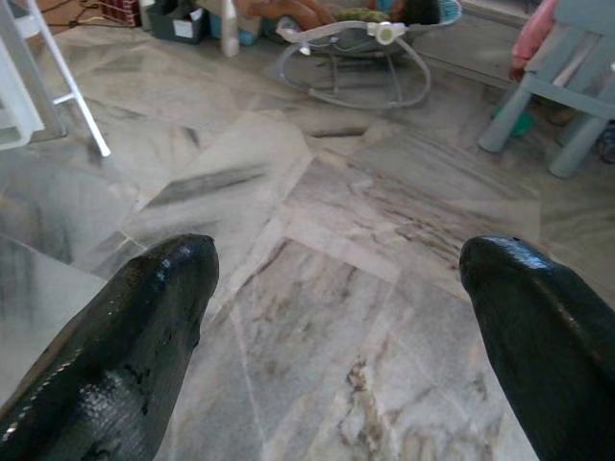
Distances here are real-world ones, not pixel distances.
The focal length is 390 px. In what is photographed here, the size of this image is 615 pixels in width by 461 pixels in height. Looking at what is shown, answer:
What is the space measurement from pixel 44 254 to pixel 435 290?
3.059 feet

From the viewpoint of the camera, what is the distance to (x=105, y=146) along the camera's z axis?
112.0 cm

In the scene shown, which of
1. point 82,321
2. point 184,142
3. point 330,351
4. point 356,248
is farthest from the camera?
point 184,142

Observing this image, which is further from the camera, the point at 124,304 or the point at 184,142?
the point at 184,142

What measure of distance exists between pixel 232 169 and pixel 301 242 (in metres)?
0.33

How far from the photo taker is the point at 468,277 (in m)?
0.10

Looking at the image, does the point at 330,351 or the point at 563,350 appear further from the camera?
the point at 330,351

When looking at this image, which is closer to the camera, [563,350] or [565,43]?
[563,350]

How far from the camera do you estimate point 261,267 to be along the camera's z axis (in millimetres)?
949

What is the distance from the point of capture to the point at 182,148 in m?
1.20

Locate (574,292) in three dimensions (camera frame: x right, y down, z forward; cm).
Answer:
(4.6, 1.1, 6.7)

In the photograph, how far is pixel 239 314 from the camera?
0.87m

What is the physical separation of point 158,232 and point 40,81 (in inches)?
15.72

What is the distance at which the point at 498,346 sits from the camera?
0.08 m

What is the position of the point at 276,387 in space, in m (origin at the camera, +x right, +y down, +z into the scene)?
(-0.060, 0.318, 0.777)

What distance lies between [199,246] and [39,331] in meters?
0.91

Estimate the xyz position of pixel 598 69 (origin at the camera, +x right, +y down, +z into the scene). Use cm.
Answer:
(80.9, -43.9, 108.0)

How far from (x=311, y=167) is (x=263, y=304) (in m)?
0.50

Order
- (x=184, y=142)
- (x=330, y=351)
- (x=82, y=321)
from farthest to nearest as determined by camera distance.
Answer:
1. (x=184, y=142)
2. (x=330, y=351)
3. (x=82, y=321)

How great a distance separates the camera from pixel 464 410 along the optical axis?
2.573 ft

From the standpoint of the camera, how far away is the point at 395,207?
1.13 m

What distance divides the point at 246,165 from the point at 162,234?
337 millimetres

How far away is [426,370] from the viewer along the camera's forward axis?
2.722 ft
